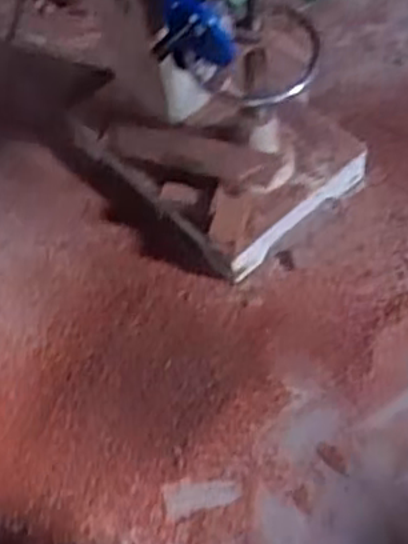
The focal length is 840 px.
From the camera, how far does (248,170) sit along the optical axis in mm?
1547

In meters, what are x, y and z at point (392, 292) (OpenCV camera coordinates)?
(0.354, 0.040, 1.566)

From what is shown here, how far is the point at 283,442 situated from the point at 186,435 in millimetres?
170

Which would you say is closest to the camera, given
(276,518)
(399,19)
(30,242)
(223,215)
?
(276,518)

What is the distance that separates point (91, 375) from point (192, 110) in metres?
0.55

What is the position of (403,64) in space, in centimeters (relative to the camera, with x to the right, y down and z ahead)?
(43.4, -44.8, 184.2)

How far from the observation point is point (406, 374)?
1.50 m

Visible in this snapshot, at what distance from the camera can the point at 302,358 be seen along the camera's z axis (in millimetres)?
1512

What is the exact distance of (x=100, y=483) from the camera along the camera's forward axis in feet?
4.65

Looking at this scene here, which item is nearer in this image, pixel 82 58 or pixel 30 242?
pixel 30 242

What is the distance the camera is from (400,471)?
4.616ft

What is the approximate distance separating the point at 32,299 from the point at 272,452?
21.89 inches

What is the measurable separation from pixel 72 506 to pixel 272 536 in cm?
34.0

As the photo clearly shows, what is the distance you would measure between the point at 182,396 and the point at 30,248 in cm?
45.5

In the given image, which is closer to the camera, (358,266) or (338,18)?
(358,266)

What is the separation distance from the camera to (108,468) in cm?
142.7

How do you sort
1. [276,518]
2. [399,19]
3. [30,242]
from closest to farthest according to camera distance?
[276,518], [30,242], [399,19]

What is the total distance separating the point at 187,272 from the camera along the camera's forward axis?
1644 mm

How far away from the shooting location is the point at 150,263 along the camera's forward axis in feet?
5.46

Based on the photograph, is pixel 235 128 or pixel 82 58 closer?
pixel 235 128

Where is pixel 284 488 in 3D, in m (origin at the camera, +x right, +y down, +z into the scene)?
(0.137, 0.368, 1.407)

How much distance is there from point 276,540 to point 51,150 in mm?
955

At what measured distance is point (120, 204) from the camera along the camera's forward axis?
5.730ft
